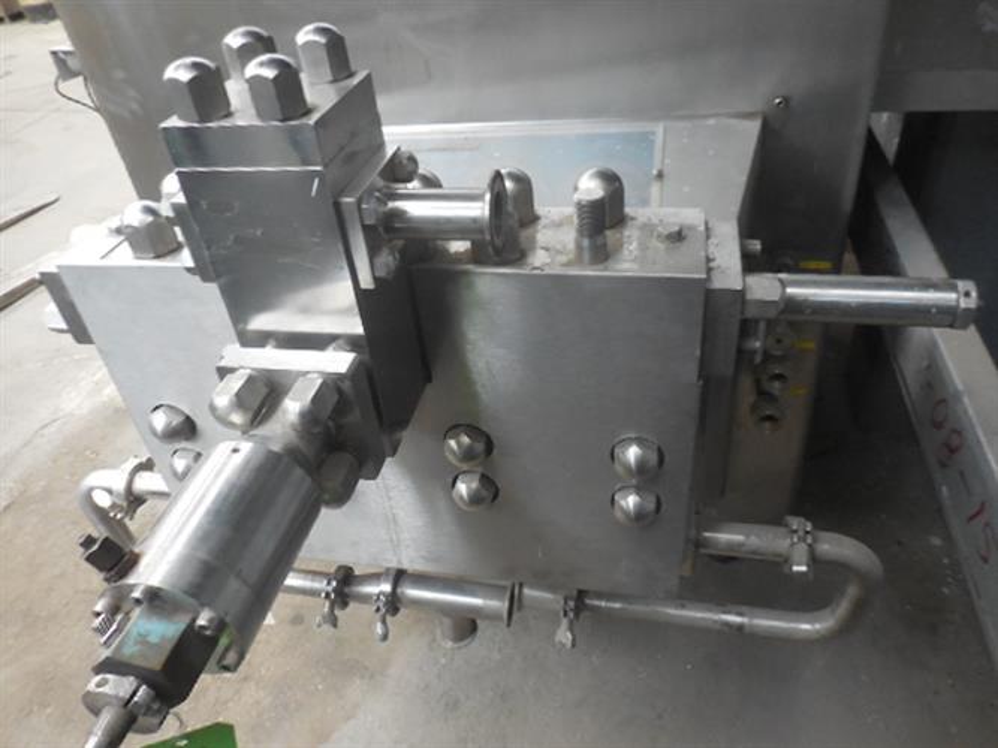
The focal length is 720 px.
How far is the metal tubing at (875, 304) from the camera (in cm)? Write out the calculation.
Edge pixels: (743, 294), (978, 304)
True size ≈ 17.3 cm
Size in pixels = √((978 - 743)² + (304 - 294)²) = 235 px
Depth = focal length × true size / size in pixels = 720 × 17.3 / 235 = 53.0 cm
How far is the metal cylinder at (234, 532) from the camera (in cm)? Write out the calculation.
Edge pixels: (276, 450), (189, 609)
True size ≈ 10.1 cm
Size in pixels = √((276 - 189)² + (609 - 450)²) = 181 px
Depth = focal length × true size / size in pixels = 720 × 10.1 / 181 = 40.2 cm
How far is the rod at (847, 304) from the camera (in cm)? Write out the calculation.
Edge pixels: (743, 294), (978, 304)
True size ≈ 17.3 cm
Size in pixels = √((978 - 743)² + (304 - 294)²) = 235 px
Depth = focal length × true size / size in pixels = 720 × 17.3 / 235 = 53.0 cm
